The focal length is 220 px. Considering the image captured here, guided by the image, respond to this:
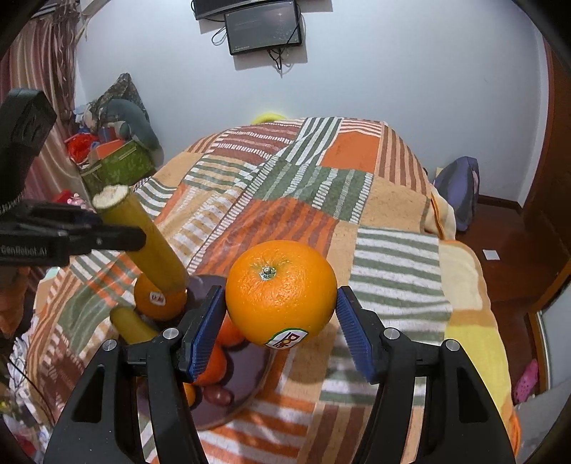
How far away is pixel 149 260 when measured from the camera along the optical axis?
0.157 meters

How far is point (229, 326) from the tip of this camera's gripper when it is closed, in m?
0.083

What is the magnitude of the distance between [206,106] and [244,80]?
302 millimetres

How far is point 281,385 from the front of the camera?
169 millimetres

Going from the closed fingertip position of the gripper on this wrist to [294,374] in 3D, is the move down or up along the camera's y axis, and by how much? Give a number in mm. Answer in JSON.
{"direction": "down", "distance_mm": 92}

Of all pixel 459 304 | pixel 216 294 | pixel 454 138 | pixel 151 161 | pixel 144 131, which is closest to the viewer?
pixel 216 294

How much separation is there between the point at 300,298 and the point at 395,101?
130.6 centimetres

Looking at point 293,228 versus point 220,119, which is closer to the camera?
point 293,228

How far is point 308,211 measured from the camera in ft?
1.171

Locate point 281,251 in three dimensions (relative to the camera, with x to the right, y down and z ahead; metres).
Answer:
(0.001, 0.008, 0.112)

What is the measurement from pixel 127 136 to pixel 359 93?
4.992 feet

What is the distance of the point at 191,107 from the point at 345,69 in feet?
3.157

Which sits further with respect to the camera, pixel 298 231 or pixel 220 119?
pixel 220 119

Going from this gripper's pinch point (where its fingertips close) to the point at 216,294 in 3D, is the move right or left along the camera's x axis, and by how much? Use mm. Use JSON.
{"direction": "left", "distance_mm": 33}

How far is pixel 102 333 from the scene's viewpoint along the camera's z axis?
0.209 metres

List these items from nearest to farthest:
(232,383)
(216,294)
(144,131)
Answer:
(216,294), (232,383), (144,131)

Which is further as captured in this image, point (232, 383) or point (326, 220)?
point (326, 220)

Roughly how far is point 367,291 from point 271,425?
0.173 meters

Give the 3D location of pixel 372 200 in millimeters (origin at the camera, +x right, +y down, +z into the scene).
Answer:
(165, -64, 364)

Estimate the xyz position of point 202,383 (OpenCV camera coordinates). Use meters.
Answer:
(-0.066, 0.125, 0.150)

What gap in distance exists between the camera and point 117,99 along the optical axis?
100.2 centimetres

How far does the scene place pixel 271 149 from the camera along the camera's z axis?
0.500 meters

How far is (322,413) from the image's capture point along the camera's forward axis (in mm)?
143

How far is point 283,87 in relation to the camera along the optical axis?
1.028 meters

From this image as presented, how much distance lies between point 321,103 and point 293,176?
916 mm

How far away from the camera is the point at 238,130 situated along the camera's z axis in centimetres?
55.7

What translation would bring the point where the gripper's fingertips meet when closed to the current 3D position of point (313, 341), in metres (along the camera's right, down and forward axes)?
(0.032, 0.065, 0.066)
